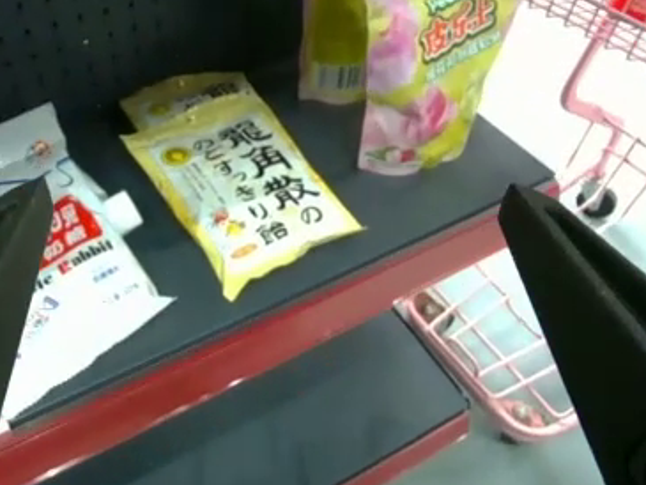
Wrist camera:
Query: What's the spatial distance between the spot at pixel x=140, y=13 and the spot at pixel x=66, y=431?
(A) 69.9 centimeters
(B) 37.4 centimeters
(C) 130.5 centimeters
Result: (B) 37.4 centimeters
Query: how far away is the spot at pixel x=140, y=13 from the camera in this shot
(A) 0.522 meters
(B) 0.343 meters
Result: (A) 0.522 meters
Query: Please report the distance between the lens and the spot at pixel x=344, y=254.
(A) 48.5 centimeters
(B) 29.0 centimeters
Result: (A) 48.5 centimeters
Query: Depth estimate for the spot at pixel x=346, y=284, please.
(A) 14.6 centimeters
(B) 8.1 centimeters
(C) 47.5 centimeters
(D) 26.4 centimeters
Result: (C) 47.5 centimeters
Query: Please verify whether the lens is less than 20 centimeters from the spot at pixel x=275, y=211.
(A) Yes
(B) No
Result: (B) No
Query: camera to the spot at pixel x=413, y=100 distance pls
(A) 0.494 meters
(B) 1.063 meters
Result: (A) 0.494 meters
